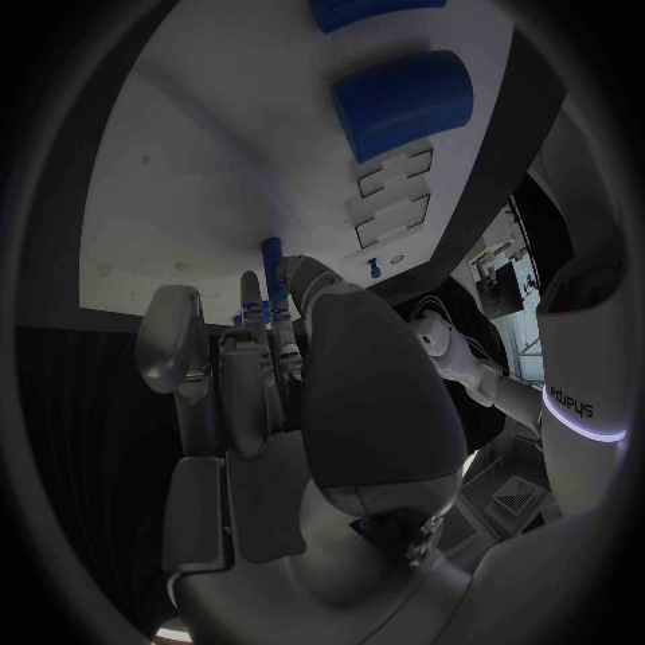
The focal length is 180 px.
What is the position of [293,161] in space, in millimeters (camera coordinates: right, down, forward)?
(-14, -75, 89)

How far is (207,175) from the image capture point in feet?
0.22

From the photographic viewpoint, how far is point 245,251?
5.10 inches

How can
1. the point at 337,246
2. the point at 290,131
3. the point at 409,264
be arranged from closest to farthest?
the point at 290,131 < the point at 337,246 < the point at 409,264

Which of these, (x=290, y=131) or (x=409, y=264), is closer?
(x=290, y=131)

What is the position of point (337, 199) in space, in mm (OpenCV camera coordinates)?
(15, -76, 129)

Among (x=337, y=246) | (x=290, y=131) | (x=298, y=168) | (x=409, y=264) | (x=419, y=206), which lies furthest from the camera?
(x=409, y=264)

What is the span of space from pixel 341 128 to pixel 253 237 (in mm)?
81

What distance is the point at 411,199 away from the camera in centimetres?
11.8

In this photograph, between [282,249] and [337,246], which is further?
[337,246]

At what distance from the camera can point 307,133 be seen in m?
0.08

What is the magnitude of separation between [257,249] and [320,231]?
0.06 meters

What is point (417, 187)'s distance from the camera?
0.11 metres

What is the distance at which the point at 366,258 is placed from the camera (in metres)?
0.22

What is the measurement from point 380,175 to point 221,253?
120mm

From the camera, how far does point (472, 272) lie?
1.45 meters

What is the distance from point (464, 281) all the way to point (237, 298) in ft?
6.09

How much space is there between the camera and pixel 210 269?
0.428ft

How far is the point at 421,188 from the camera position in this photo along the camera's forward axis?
11.1 centimetres

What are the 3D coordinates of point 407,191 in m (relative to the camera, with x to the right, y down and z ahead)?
(0.067, -0.078, 0.113)

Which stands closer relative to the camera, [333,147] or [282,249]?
[333,147]

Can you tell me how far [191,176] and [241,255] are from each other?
7.1 centimetres

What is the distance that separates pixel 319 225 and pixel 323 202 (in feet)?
0.08
